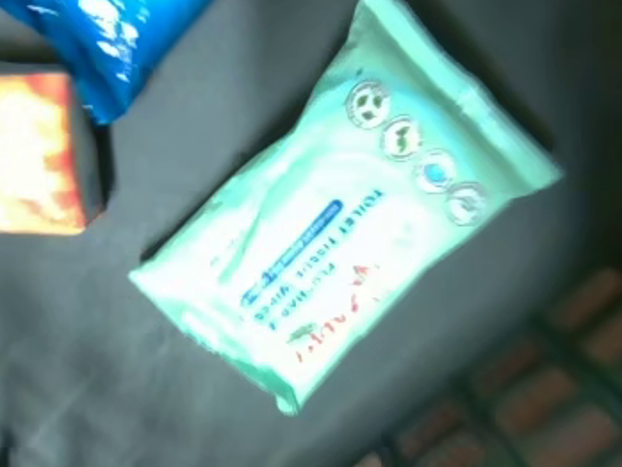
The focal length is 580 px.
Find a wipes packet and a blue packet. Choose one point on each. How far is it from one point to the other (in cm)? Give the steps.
Wipes packet: pixel (403, 161), depth ≈ 19.8 cm
Blue packet: pixel (111, 29), depth ≈ 18.2 cm
Gap across the image ≈ 10.3 cm
Depth gap = 19.8 - 18.2 = 1.6 cm
Total distance = sqrt(gap across the image^2 + depth gap^2) = sqrt(10.3^2 + 1.6^2) = 10.4 cm
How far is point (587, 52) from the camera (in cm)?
20.3
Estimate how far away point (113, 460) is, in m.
0.263
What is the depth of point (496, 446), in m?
0.195
